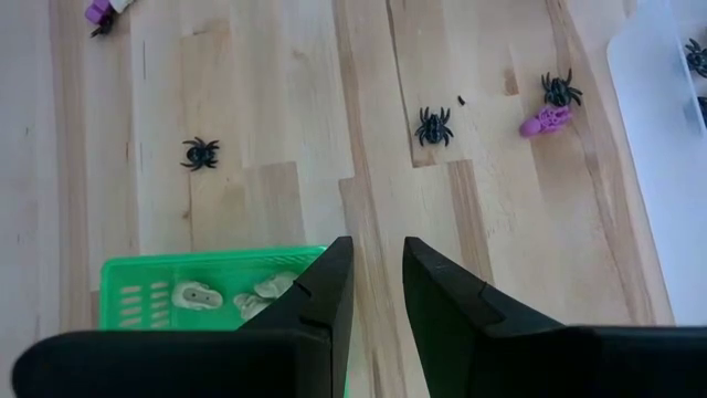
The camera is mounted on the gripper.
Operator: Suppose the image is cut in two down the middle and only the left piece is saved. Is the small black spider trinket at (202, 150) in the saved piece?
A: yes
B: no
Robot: A
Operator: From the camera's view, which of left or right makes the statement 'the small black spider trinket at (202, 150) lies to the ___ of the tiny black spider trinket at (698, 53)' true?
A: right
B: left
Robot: B
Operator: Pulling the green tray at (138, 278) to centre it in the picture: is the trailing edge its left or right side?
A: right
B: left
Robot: B
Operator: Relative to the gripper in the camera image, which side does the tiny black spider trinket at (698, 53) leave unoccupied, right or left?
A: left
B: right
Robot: A
